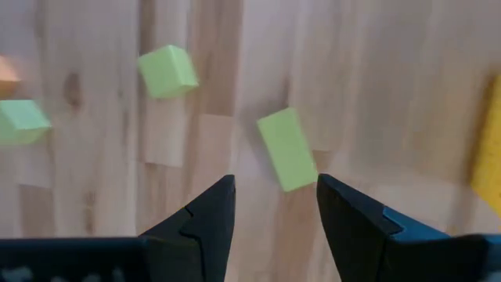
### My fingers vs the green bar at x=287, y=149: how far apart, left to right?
1.4 cm right, more or less.

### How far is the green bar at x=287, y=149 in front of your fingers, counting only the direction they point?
Estimated 8.5 cm.

